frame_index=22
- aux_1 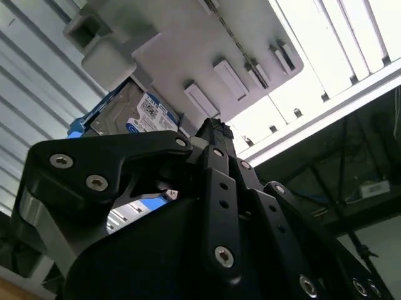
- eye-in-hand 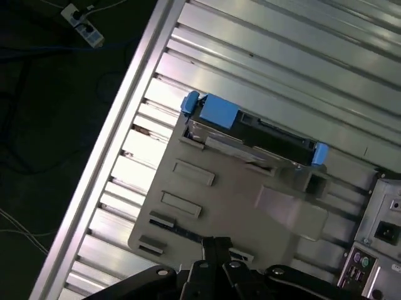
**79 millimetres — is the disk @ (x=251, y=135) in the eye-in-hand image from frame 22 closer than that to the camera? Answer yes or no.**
No.

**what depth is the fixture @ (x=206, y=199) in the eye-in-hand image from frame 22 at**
About 338 millimetres.

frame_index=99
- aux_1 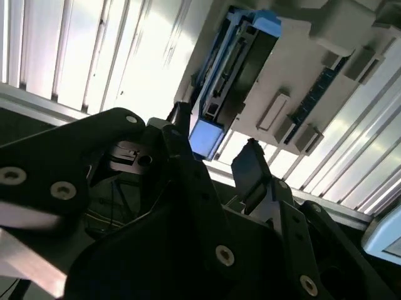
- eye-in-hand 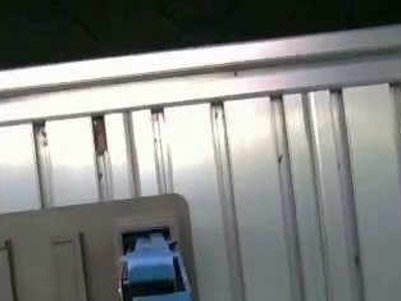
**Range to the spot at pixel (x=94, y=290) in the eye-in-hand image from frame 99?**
About 318 millimetres.

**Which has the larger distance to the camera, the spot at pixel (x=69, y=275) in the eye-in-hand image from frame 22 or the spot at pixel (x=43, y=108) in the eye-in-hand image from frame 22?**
The spot at pixel (x=43, y=108) in the eye-in-hand image from frame 22.

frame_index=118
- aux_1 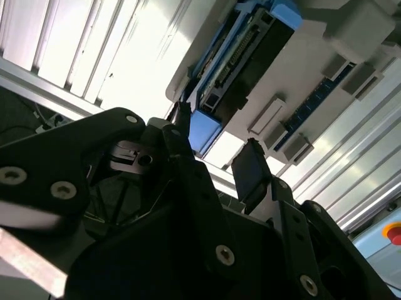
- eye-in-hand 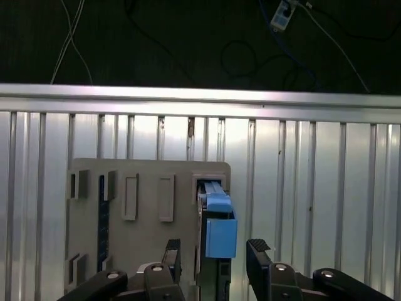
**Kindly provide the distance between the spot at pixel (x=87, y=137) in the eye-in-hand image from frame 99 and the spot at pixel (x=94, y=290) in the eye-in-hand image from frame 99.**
About 101 millimetres.

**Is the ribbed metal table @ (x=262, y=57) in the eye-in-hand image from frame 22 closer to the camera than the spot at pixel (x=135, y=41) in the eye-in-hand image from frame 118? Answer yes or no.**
Yes.

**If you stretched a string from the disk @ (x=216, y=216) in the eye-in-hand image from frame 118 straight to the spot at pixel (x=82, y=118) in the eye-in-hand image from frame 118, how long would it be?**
About 250 millimetres.

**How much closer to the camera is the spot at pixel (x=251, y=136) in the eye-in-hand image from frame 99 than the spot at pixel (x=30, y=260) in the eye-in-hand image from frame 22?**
826 millimetres.

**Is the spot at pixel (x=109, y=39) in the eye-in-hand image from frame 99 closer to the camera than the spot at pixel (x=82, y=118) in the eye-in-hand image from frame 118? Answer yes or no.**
No.

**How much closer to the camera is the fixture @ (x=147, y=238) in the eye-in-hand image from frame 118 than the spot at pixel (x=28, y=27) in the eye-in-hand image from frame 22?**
876 millimetres.

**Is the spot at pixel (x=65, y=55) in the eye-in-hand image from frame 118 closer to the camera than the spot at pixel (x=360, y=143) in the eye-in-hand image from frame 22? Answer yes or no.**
No.

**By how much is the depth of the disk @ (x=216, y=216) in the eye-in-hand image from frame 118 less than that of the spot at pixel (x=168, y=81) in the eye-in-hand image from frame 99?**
178 millimetres.

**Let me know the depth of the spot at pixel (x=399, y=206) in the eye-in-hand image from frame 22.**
About 309 millimetres.

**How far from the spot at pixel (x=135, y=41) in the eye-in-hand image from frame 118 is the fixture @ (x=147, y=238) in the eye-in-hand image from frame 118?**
About 1097 millimetres.

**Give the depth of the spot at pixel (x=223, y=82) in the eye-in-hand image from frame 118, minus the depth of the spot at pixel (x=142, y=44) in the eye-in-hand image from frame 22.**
810 millimetres.

